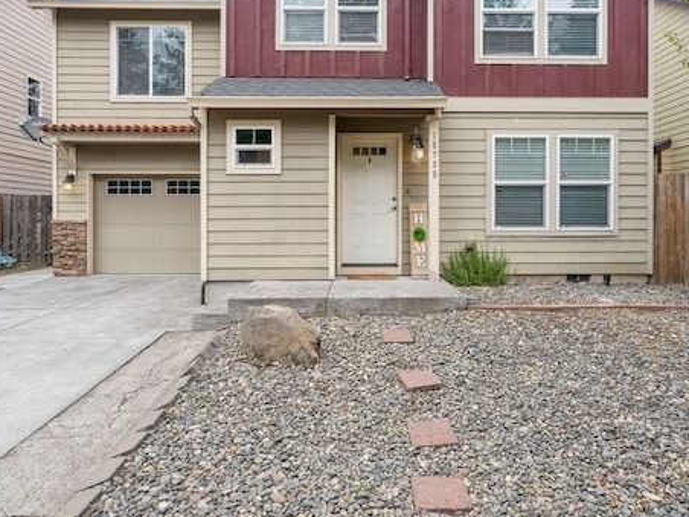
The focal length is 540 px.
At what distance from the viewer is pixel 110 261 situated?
10.7 m

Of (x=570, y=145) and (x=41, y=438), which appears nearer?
(x=41, y=438)

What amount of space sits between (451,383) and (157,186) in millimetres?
8456

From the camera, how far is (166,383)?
13.7ft

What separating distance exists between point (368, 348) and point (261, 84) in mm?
4714

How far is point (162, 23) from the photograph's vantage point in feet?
32.9

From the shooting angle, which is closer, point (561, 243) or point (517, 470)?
point (517, 470)

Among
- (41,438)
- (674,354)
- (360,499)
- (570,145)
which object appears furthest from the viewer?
(570,145)

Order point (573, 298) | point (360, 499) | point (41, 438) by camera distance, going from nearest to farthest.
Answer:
point (360, 499)
point (41, 438)
point (573, 298)

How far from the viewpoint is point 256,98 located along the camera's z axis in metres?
6.98

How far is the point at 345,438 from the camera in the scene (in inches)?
119

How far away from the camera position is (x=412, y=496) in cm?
245

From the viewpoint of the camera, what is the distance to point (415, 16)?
8.00 m

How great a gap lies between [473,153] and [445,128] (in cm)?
53

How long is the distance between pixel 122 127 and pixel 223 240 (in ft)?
12.5

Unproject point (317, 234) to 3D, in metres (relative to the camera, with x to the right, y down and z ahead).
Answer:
(-0.37, -0.34, 7.48)

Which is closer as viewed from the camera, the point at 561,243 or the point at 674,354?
the point at 674,354

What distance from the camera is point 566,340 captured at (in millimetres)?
4675

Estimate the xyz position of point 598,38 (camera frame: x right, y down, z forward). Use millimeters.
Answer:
(3639, -3147, 7504)

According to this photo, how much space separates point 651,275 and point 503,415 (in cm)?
569

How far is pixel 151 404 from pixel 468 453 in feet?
6.98

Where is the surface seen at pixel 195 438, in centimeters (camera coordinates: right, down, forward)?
(-83, 100, 306)

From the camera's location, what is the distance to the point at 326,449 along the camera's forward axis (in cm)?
289
